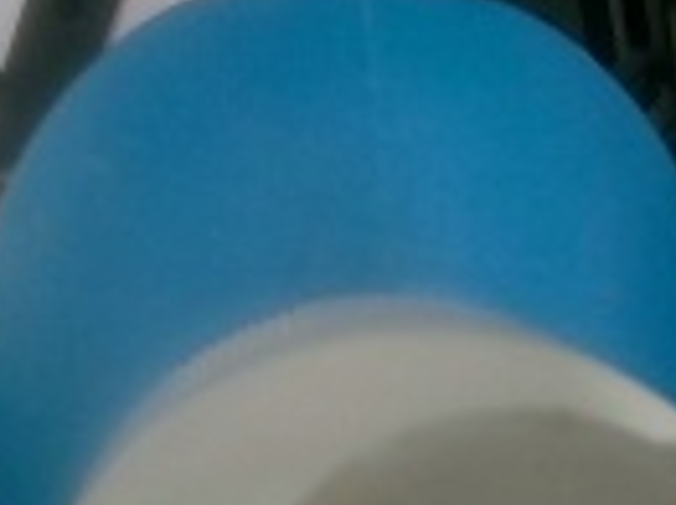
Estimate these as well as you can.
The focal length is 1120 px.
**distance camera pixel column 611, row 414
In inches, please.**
~2.0in

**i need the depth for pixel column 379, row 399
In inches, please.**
~2.5in

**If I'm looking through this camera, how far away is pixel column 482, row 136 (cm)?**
~8.0cm

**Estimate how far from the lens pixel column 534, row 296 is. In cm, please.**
~7.6cm

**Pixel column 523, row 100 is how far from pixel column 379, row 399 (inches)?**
~1.2in

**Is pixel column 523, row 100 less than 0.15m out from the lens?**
yes

